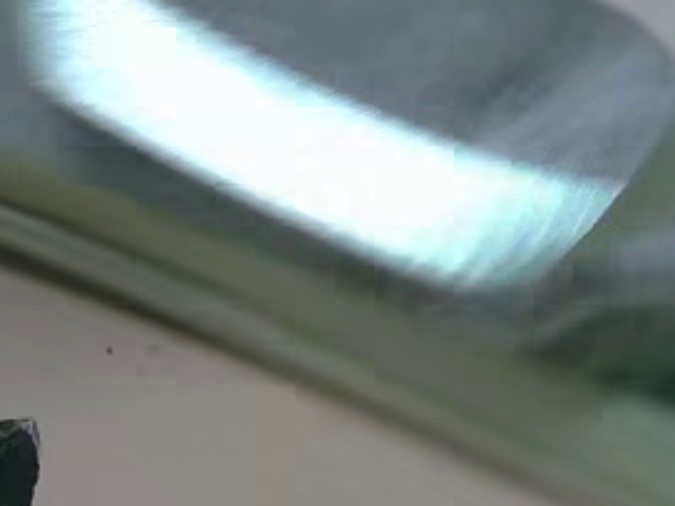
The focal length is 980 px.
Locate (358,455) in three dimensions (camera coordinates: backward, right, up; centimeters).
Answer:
(-18.1, 0.4, -3.8)

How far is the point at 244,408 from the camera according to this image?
0.614 feet

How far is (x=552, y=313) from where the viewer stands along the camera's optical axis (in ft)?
0.571

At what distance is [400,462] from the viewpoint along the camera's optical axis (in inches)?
7.12

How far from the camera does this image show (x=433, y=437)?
18.7 centimetres

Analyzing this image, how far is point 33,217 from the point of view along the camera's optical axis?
191 mm

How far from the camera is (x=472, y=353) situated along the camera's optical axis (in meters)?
0.177

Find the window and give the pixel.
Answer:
[321, 75]

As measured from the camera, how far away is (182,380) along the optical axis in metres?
0.191

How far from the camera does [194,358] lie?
0.644 ft
